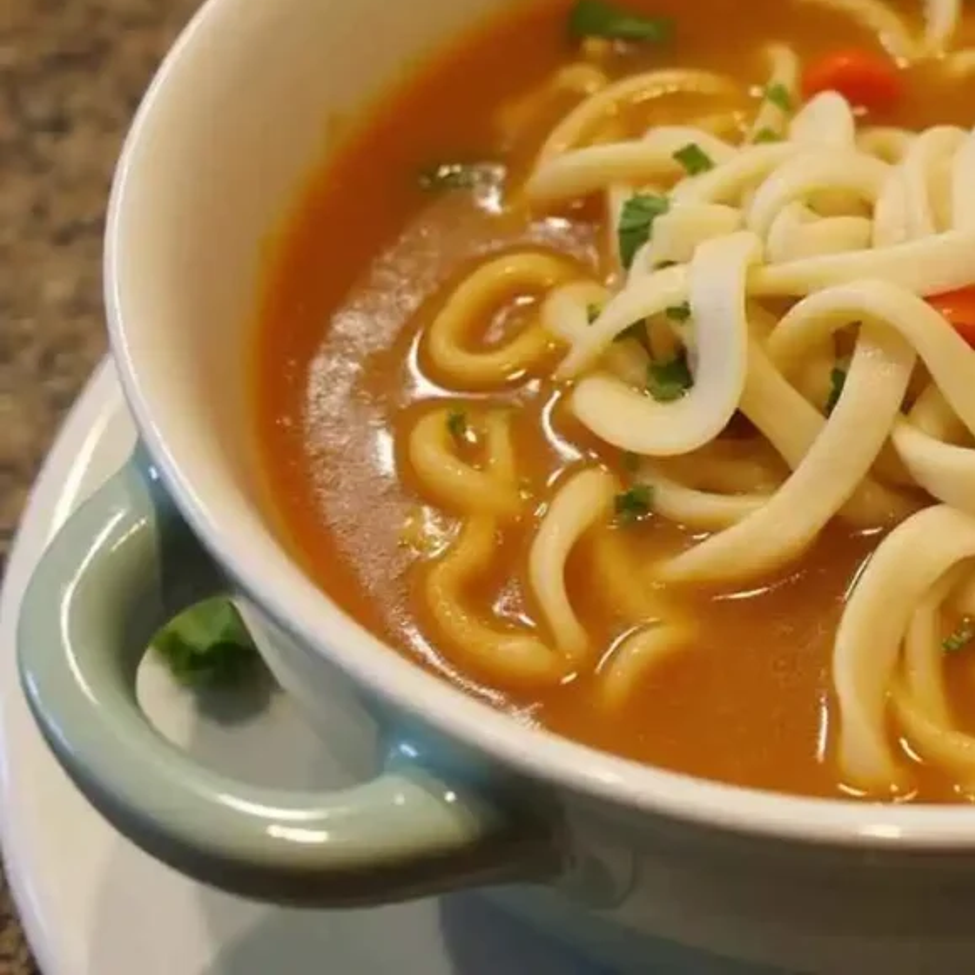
From one end to the other, the bowl handle at column 199, row 802 is roughly two inches.
